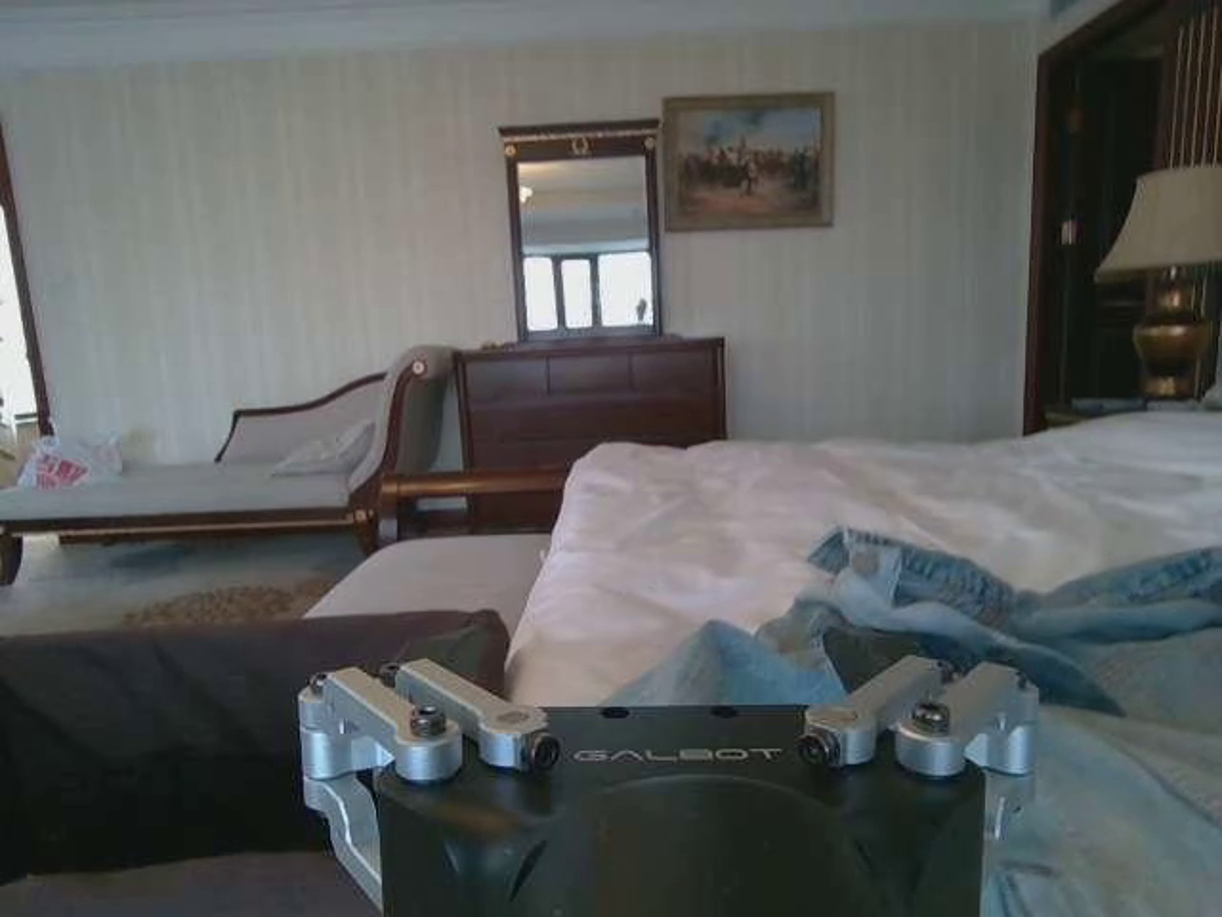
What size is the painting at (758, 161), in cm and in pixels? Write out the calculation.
Real span ≈ 77.8 cm
Edge pixels: (667, 164), (831, 159)
Apparent span = sqrt((831 - 667)^2 + (164 - 159)^2) = 164 px
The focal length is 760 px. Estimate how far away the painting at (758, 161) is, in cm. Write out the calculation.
Distance = focal length * real span / apparent span = 760 * 77.8 / 164 = 360.5 cm
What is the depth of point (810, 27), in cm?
345.4
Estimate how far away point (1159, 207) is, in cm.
230.3
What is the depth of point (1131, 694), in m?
0.508
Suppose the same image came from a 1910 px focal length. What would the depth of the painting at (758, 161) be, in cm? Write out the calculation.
Distance = focal length * real span / apparent span = 1910 * 77.8 / 164 = 906.1 cm
